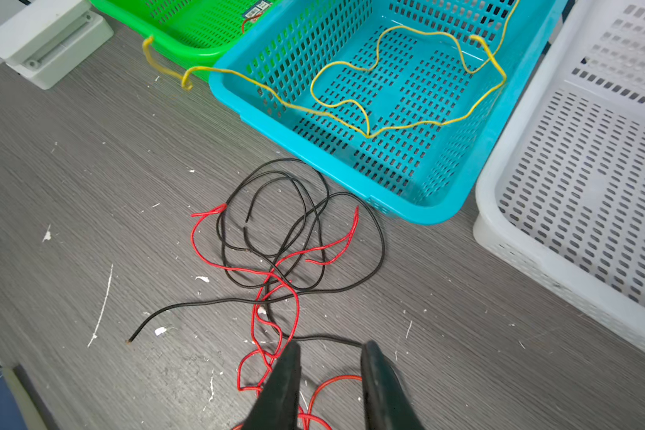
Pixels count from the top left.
Of the white basket @ (597, 190) and the blue basket @ (412, 171), the one closer to the gripper's fingertips is the blue basket.
